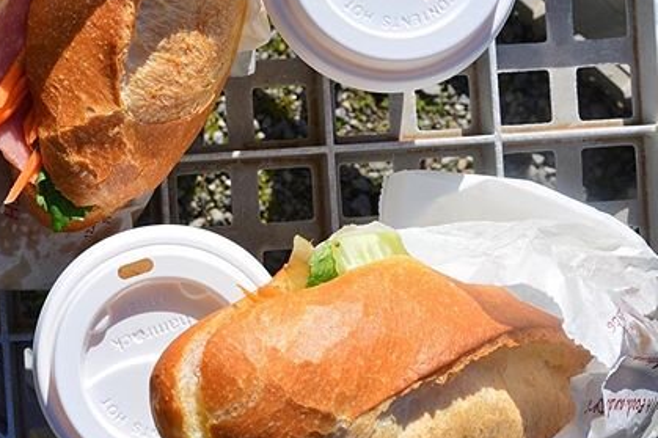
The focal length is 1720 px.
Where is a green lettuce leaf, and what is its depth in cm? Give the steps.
Pixel: (352, 251)
Opposite edges: (310, 269), (398, 233)
Size in the image = √((398 - 310)² + (269 - 233)²) = 95 px
Real size ≈ 3.2 cm
Distance = focal length × real size / size in the image = 1720 × 3.2 / 95 = 57.9 cm
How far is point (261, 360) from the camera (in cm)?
53.8
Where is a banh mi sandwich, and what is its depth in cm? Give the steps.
Pixel: (365, 382)
Opposite edges: (151, 394), (581, 369)
Size in the image = √((581 - 151)² + (394 - 369)²) = 431 px
Real size ≈ 13.9 cm
Distance = focal length × real size / size in the image = 1720 × 13.9 / 431 = 55.5 cm
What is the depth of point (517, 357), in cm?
59.0
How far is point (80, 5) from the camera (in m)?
0.586
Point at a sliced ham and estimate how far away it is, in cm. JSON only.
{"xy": [0, 63], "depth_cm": 60.3}
